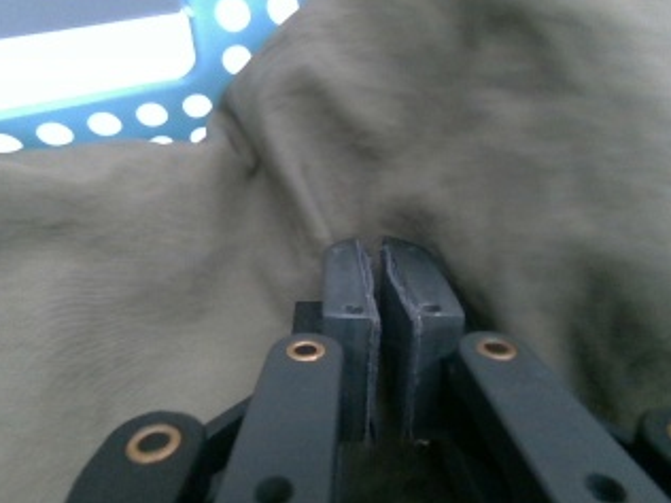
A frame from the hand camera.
less depth (the spot at (224,79) vs the spot at (298,310)): the spot at (298,310)
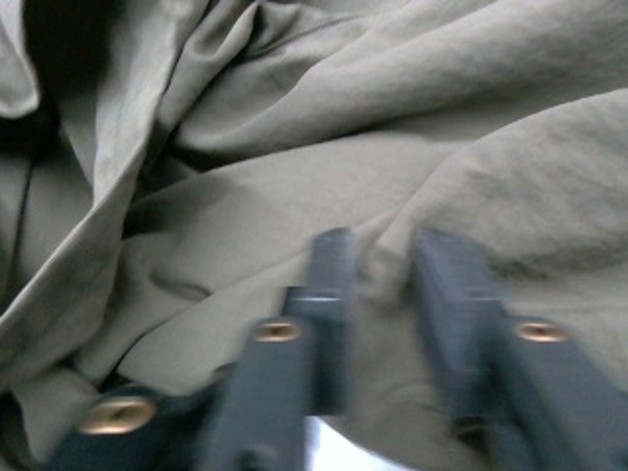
less depth (the spot at (599,187) vs the spot at (226,118)): the spot at (599,187)
